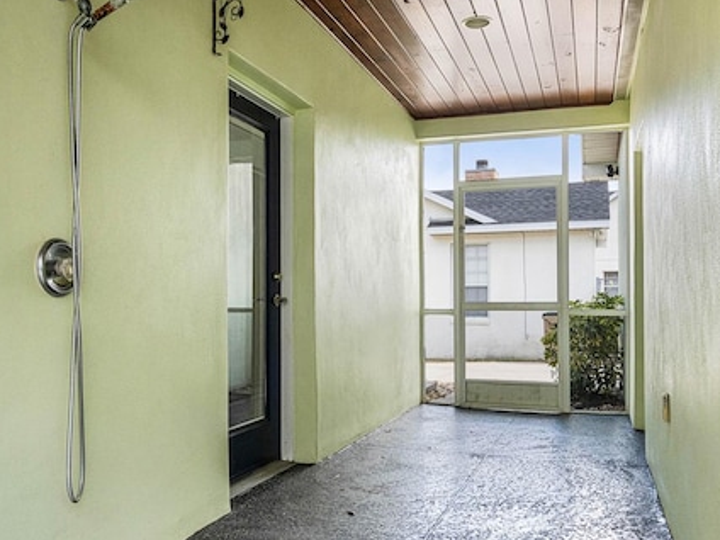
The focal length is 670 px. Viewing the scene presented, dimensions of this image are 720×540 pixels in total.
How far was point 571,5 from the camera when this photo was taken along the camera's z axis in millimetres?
4046

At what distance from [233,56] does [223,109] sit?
1.09 ft

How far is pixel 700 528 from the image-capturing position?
195 cm

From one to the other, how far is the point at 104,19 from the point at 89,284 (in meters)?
0.93

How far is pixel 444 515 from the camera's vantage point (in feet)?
9.73

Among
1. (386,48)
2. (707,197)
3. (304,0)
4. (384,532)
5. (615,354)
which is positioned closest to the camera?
(707,197)

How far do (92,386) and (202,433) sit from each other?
0.74m

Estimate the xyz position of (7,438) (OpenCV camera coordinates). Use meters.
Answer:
(-1.02, 0.49, 1.87)

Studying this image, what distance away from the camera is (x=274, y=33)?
11.9 ft

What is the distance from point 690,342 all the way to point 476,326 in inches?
161

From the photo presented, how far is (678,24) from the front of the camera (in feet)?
8.20

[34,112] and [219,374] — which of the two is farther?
[219,374]

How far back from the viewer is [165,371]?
260 cm

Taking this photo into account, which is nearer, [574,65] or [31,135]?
[31,135]

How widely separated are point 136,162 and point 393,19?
228 cm

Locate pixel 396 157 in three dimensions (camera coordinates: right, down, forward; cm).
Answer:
(31, -97, 586)

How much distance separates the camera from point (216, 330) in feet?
9.76

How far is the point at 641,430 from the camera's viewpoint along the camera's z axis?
515 centimetres

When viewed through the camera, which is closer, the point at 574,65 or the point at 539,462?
the point at 539,462

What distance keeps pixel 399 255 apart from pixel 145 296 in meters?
3.57

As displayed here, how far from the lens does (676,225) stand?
2.54 metres

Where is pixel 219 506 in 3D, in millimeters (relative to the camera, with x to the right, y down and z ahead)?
(-629, 1062, 2928)

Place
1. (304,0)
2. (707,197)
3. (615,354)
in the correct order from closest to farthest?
(707,197) < (304,0) < (615,354)
